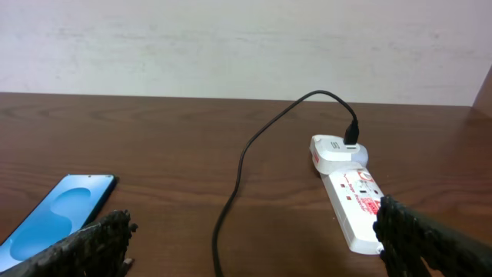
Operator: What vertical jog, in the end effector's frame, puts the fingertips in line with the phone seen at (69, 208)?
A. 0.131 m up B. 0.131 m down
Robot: B
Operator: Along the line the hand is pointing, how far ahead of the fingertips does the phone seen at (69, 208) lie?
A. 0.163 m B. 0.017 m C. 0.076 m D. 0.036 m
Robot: A
